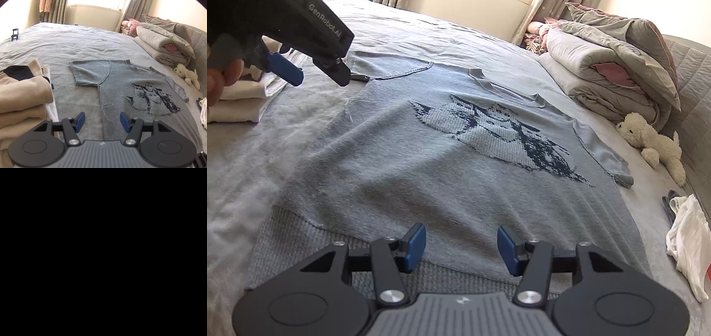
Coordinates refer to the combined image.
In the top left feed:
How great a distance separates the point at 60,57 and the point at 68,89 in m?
0.201

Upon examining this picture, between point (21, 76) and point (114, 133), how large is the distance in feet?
0.923

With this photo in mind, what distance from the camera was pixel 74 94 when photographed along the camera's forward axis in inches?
10.00

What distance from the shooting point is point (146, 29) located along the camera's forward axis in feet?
2.825

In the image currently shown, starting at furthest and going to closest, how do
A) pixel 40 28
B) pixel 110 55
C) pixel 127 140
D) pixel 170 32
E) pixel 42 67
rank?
pixel 40 28
pixel 170 32
pixel 110 55
pixel 42 67
pixel 127 140

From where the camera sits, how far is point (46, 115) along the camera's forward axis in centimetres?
14.6

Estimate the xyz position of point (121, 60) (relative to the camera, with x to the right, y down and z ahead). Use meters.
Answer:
(0.105, -0.171, 0.506)

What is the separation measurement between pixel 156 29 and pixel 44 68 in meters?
1.047

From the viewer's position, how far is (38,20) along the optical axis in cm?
147.4

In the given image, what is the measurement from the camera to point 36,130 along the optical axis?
69 mm

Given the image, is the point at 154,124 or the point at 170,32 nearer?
the point at 154,124

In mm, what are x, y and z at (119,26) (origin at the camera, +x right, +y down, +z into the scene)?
(397, -1520, 1893)

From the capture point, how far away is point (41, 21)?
60.28 inches

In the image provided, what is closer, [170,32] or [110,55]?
[110,55]

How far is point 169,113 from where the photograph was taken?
27.6 cm

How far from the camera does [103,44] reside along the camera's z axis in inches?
24.93

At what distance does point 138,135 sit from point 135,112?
200 mm
